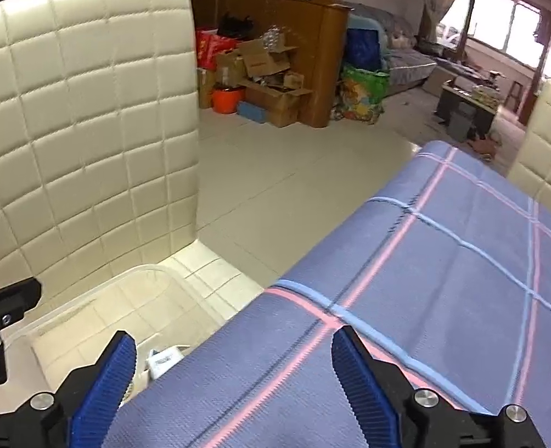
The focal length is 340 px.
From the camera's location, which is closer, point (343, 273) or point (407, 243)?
point (343, 273)

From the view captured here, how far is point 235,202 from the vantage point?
153.3 cm

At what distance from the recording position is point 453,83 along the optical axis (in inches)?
123.31

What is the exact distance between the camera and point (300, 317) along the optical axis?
21.3 centimetres

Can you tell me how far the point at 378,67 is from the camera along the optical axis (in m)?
2.393

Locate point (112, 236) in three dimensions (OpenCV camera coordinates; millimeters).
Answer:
(-258, 18, 492)

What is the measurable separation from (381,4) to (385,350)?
5.106 meters

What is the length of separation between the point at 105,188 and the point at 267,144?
1624 millimetres

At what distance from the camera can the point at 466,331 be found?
22.0 centimetres

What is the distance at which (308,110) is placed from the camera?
223.5 cm

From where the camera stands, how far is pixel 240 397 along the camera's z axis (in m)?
0.166

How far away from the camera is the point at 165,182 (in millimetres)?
518

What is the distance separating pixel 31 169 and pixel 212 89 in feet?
6.853

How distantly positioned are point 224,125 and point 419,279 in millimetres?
2024

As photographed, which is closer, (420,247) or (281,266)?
(420,247)

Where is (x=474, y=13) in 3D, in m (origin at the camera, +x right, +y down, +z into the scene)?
(3.390, -3.459, 4.019)

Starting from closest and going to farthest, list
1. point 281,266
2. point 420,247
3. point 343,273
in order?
point 343,273 → point 420,247 → point 281,266

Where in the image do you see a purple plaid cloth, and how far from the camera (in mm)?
[481,311], 238 mm
